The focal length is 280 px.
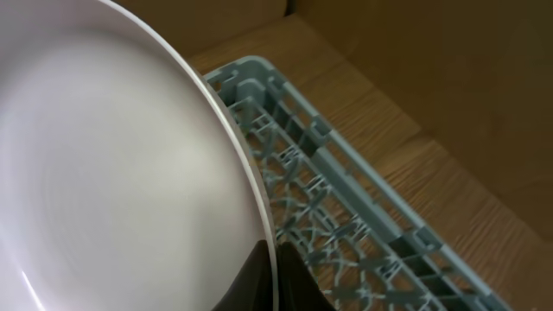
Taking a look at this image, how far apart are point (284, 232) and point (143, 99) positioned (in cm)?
30.7

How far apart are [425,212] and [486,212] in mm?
110

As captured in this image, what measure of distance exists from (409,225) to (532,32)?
27.2 centimetres

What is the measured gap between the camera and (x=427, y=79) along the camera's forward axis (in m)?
0.456

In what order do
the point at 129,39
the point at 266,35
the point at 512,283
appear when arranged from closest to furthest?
the point at 129,39 → the point at 512,283 → the point at 266,35

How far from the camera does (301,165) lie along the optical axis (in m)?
0.421

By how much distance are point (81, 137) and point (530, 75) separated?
1.581ft

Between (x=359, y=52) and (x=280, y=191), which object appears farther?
(x=359, y=52)

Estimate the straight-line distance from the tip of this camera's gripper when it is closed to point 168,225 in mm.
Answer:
46

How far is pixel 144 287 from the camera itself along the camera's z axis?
11.9 centimetres

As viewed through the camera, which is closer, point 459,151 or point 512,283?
point 512,283

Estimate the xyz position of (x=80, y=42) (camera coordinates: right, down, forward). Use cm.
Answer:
(-7.3, -4.2, 10.4)

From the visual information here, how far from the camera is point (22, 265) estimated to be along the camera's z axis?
13.1 cm

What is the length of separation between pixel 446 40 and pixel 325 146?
0.239 metres

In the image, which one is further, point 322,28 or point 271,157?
point 322,28

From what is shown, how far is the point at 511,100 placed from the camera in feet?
1.273

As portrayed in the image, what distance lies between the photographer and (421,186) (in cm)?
46.0

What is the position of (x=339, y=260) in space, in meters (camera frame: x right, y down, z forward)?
(0.087, 0.143, 0.376)

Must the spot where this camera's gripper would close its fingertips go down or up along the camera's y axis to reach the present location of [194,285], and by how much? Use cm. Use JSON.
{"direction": "down", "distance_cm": 1.9}

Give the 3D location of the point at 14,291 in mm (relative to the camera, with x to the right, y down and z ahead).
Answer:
(-125, 66, 134)

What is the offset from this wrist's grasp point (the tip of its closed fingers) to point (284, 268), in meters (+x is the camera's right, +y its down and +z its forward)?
(0.003, -0.006, -0.023)

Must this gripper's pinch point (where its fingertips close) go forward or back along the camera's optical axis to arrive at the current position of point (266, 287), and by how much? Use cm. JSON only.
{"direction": "back", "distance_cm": 2.6}

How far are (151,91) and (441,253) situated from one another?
1.153 ft

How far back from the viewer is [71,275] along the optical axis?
0.418ft

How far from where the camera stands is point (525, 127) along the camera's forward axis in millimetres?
397

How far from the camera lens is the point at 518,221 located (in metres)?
0.458

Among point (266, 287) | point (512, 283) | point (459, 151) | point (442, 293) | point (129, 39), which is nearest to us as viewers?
point (266, 287)
